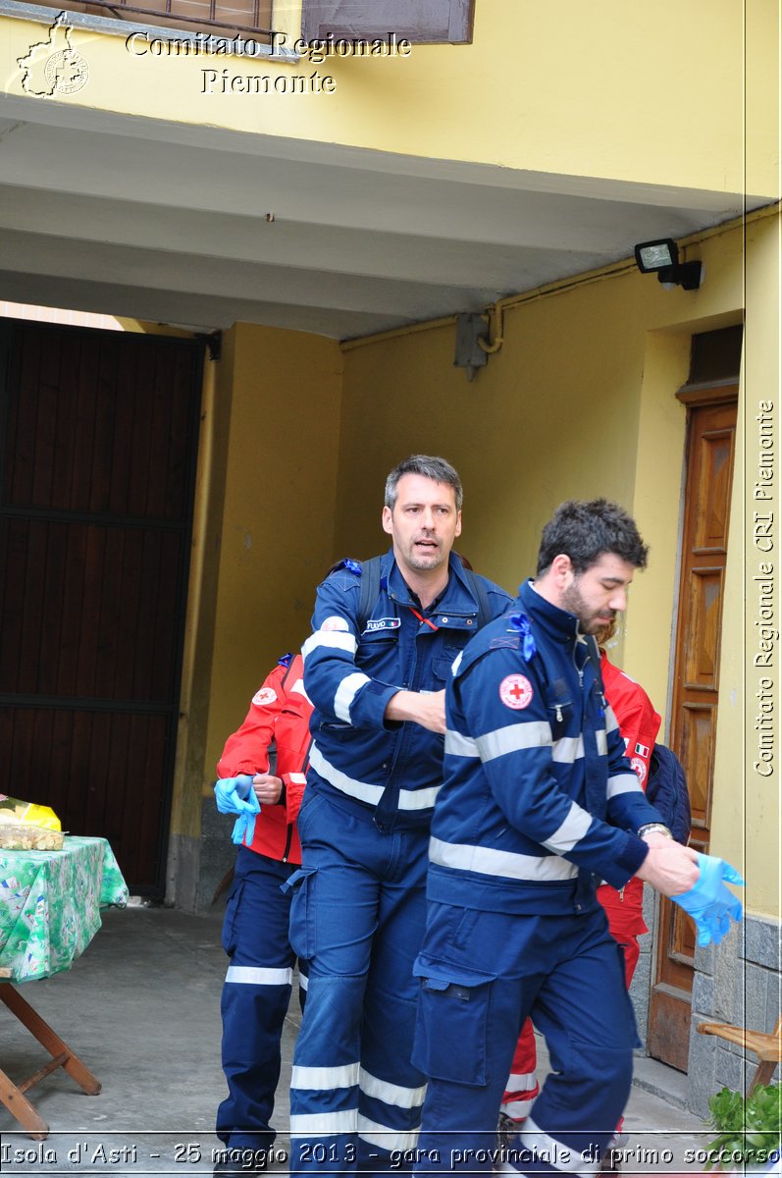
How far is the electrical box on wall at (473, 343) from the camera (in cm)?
793.4
